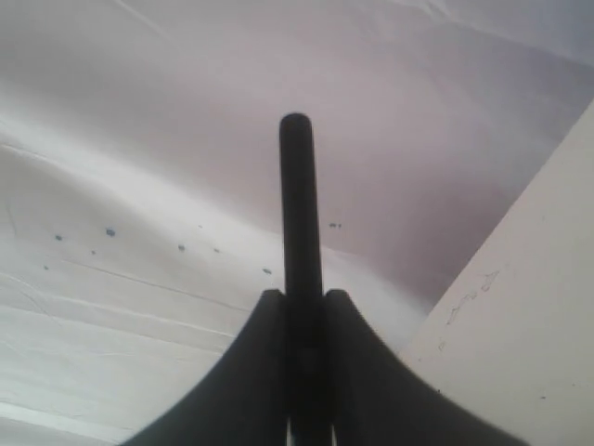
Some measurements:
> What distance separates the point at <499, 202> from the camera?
16.8 inches
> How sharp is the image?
Somewhat soft and slightly blurry.
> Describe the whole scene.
A black, narrow shape with a rounded tip rises from the bottom of the view, with a wider dark form spreading out around its base. Behind it is a pale, wrinkled surface with a faint pinkish tint and a scattering of small dark spots. On the right, a smoother off-white surface with some dark marks meets it along a slanted edge.
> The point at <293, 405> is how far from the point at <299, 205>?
1.8 inches
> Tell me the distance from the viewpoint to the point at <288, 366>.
4.0 inches
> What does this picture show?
A dark, rod-like shape stands upright in front of a pale, creased, sheet-like surface with a few dark spots on it.
